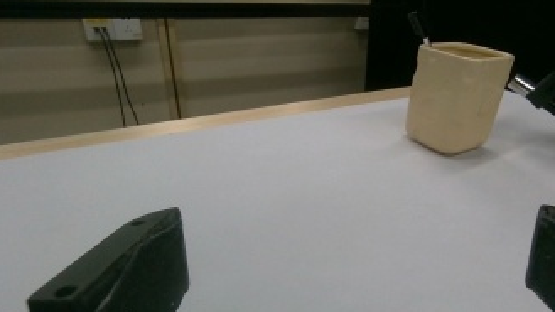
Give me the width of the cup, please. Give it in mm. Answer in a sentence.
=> I'd say 98 millimeters.
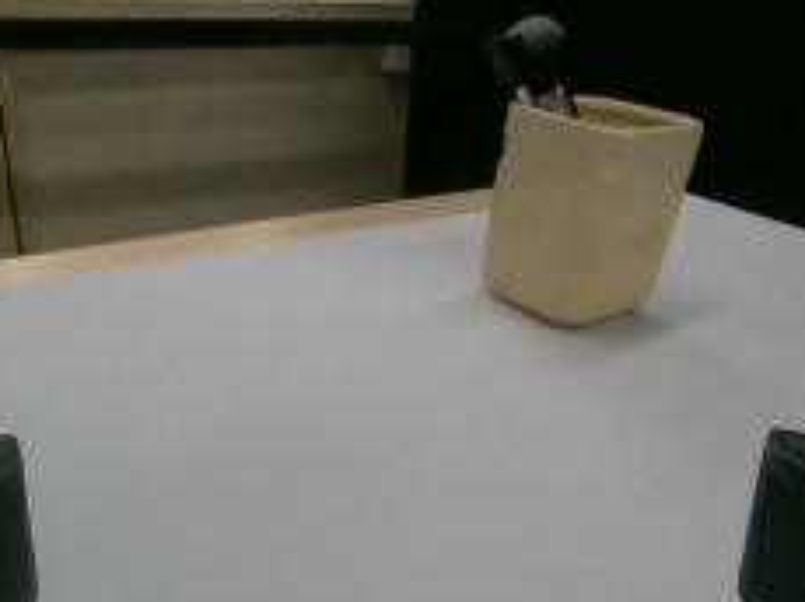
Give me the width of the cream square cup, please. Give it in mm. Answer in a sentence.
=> I'd say 96 millimeters.
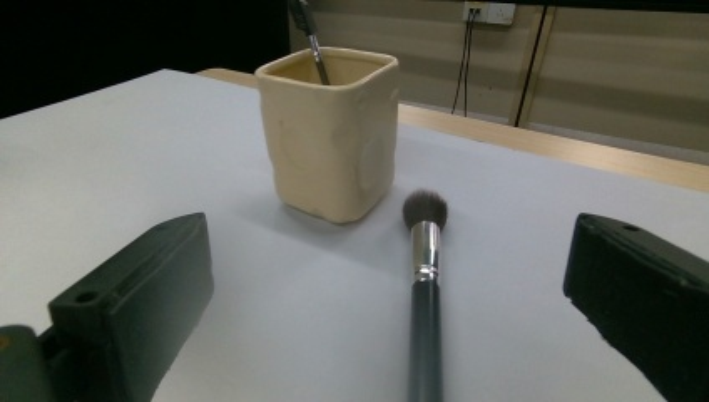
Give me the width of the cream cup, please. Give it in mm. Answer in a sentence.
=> I'd say 95 millimeters.
